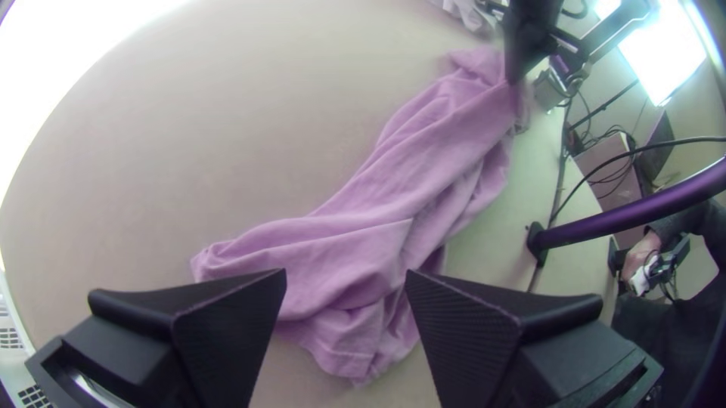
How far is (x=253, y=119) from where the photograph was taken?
25.8 centimetres

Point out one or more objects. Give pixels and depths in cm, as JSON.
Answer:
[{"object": "stitched hem", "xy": [352, 357], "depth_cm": 19.7}]

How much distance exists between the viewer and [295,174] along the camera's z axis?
0.25 meters

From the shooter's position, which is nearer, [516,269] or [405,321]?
[405,321]

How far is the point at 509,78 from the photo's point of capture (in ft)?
0.81

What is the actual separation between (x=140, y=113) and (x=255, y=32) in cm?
19.3

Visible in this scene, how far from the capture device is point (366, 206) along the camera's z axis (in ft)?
0.78

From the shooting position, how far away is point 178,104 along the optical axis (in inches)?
9.62

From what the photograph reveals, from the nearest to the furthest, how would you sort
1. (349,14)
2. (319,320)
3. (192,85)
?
(319,320) < (192,85) < (349,14)

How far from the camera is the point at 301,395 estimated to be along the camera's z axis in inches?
7.71

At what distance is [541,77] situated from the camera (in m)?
0.38

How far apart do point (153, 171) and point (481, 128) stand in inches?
14.58

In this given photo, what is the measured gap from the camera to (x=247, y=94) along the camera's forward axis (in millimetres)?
265

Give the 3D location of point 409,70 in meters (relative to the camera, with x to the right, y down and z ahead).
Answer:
(0.091, -0.195, 0.322)

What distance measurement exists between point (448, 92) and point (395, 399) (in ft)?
1.18

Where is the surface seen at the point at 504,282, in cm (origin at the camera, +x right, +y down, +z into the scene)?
(19.5, 9.0, 26.8)
